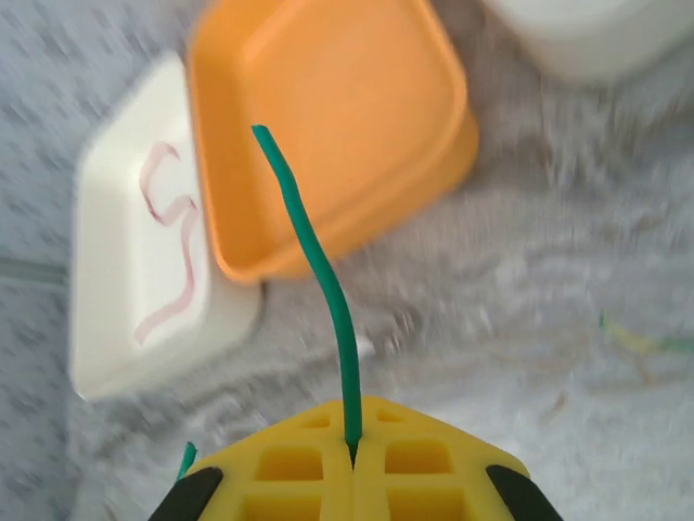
(1) How far is the spot at pixel 81,197 from where the picture was taken? Use m.
Solution: Roughly 0.58 meters
(2) Of the two, the spot at pixel 519,330 and the spot at pixel 18,40, which one is farther back?
Solution: The spot at pixel 18,40
(3) how far away is the spot at pixel 393,109 from the camera in this shot
Use m.
Solution: Roughly 0.37 meters
